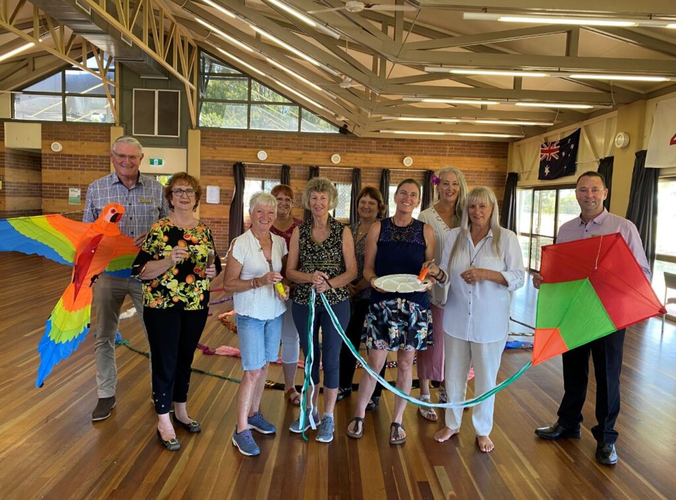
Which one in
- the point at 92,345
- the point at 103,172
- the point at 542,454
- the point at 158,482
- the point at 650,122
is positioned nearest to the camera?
the point at 158,482

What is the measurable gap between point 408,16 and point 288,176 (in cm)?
652

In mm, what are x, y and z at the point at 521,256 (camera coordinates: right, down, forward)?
(1068, 38, 2664)

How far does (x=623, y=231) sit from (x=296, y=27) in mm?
7426

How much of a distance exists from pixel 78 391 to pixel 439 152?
10952mm

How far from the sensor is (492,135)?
1116cm

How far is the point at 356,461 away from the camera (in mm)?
2629

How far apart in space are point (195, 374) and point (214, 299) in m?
3.70

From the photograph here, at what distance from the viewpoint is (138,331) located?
517 cm

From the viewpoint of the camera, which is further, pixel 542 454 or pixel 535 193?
pixel 535 193

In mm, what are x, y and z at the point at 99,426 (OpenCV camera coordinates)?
(-1538, 1136, 2957)

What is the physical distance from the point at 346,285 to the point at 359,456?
1004mm

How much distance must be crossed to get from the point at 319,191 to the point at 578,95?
6520mm

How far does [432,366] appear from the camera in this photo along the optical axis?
3258 millimetres

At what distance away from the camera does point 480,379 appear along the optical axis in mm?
2721

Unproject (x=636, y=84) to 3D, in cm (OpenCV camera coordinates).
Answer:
(464, -258, 714)

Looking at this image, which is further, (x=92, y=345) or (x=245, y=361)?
(x=92, y=345)

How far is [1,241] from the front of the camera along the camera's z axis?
94.0 inches

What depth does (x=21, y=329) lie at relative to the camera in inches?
197

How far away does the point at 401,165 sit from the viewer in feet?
41.2

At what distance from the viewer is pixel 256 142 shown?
490 inches

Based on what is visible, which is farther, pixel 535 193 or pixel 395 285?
pixel 535 193

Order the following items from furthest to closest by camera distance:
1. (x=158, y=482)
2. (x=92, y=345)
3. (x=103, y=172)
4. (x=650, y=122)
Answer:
(x=103, y=172), (x=650, y=122), (x=92, y=345), (x=158, y=482)
